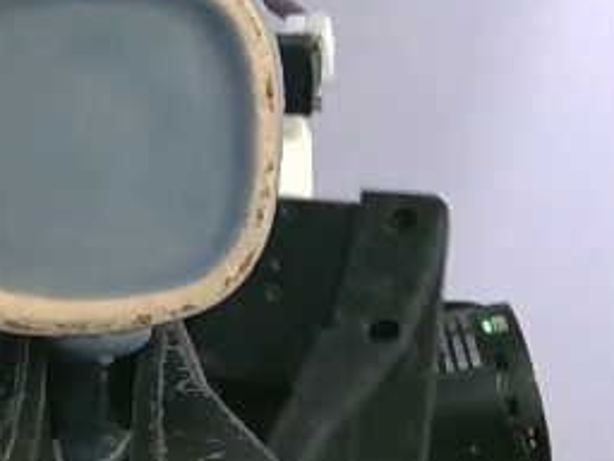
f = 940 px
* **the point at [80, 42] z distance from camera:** 94 mm
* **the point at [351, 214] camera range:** 240 mm
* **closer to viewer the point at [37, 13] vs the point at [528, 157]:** the point at [37, 13]
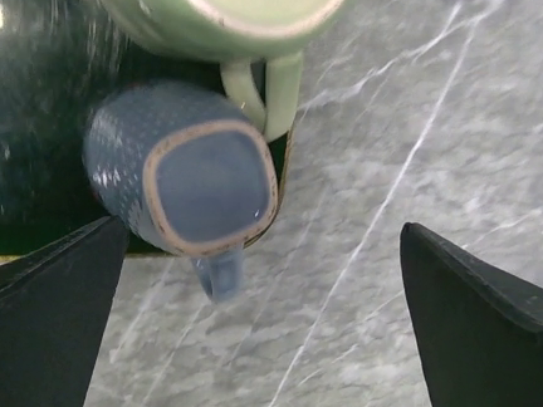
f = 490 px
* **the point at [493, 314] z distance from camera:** 84 mm
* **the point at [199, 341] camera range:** 280 mm
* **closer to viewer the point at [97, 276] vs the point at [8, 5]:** the point at [97, 276]
